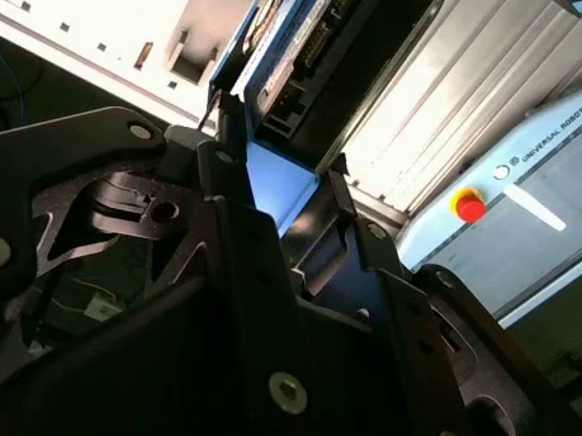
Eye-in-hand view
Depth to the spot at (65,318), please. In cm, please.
I'd say 174.5 cm.
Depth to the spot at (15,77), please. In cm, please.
I'd say 125.4 cm.
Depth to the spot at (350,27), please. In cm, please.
I'd say 12.6 cm.
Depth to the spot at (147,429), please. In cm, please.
I'd say 6.0 cm.
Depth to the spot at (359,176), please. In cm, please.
I'd say 59.1 cm.
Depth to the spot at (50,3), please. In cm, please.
I'd say 44.7 cm.
